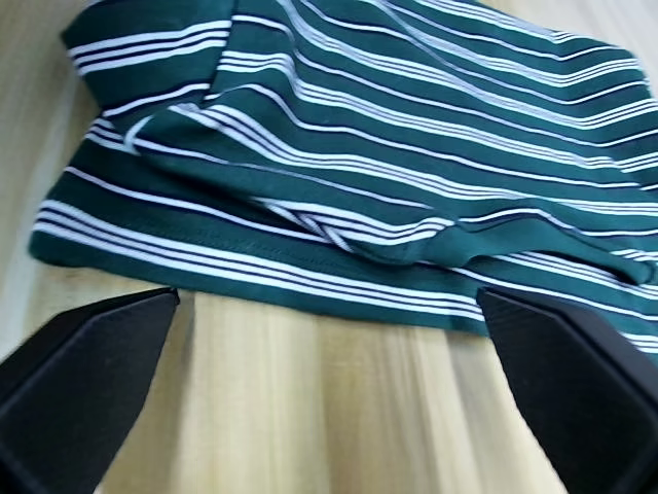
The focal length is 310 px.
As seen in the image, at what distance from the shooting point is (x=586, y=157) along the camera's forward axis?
196 mm

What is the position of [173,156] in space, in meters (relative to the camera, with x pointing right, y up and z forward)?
(-0.056, 0.040, 0.113)

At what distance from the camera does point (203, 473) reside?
0.09m

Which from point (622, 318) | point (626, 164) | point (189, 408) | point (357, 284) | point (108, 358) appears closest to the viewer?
point (108, 358)

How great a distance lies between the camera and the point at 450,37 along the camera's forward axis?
20.4 cm

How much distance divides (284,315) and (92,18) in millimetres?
130

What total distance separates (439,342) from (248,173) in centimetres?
10.1

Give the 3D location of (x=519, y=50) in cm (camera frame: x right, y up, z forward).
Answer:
(13.5, 15.3, 22.1)

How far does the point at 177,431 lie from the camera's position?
0.09 m

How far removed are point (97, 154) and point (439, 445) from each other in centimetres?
16.2

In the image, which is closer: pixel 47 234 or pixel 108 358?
pixel 108 358

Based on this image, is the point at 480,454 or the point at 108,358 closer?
the point at 108,358

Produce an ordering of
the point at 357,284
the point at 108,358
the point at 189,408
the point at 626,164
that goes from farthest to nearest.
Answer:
the point at 626,164 > the point at 357,284 > the point at 189,408 > the point at 108,358

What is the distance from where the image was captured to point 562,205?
0.17m

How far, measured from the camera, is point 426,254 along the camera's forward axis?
0.13m

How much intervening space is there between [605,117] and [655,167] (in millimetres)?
45

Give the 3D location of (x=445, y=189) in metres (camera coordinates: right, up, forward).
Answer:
(0.056, 0.037, 0.150)

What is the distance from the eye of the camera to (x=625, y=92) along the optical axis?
0.20 meters

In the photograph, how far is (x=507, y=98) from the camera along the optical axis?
0.20 metres

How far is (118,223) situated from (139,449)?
0.233ft

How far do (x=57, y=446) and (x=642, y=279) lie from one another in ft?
0.79

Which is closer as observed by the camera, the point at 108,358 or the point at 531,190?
the point at 108,358

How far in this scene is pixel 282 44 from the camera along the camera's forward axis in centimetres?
14.2
